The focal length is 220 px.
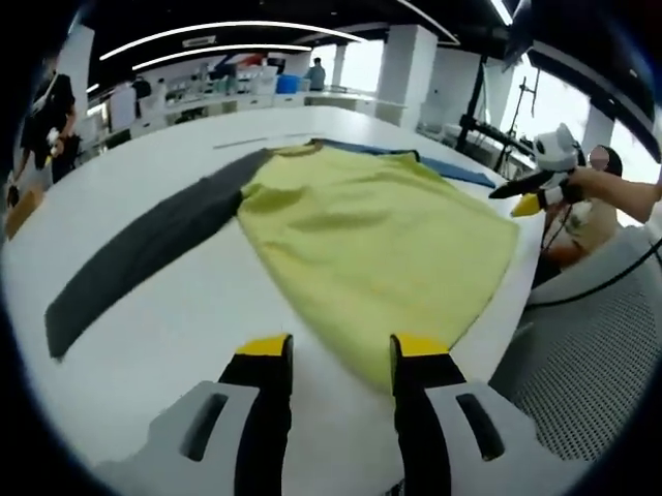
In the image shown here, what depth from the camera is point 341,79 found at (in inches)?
186.70

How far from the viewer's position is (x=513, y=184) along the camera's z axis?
291 mm

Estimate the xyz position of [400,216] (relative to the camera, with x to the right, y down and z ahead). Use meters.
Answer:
(0.073, -0.031, 0.253)

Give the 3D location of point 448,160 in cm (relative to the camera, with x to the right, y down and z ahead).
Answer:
(29.9, -22.6, 52.3)

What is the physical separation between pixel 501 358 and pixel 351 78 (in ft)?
20.244

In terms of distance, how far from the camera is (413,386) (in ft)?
0.211

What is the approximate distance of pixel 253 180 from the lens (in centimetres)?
27.6

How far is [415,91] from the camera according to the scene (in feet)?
11.005

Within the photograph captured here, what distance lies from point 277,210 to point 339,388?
178 millimetres

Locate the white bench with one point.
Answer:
(155,342)

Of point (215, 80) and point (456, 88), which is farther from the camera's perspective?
point (215, 80)

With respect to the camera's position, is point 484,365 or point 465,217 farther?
point 465,217

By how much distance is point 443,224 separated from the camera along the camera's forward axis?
255 mm

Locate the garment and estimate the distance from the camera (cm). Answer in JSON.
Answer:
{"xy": [372, 238], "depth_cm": 21.4}

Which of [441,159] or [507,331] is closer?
[507,331]

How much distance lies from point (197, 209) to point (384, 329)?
219 millimetres

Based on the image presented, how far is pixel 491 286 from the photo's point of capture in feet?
0.605

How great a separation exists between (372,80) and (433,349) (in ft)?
18.509

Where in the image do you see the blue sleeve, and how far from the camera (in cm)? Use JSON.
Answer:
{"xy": [434, 162], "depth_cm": 46.6}

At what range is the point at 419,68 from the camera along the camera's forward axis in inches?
120.43
